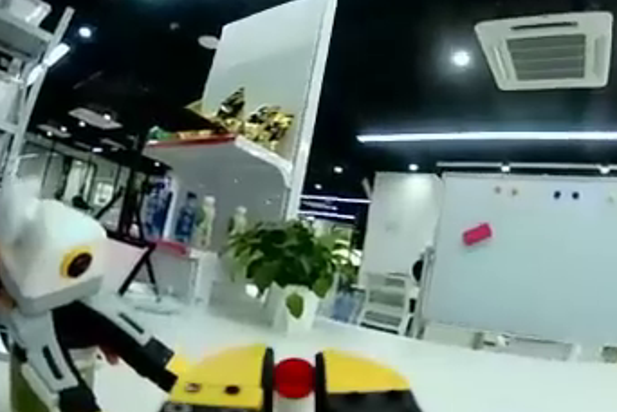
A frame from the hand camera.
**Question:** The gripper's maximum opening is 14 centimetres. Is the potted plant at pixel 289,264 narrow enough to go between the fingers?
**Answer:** No.

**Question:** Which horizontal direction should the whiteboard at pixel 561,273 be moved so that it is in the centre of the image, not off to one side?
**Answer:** left

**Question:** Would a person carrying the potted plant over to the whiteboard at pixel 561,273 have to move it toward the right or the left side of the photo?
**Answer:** right

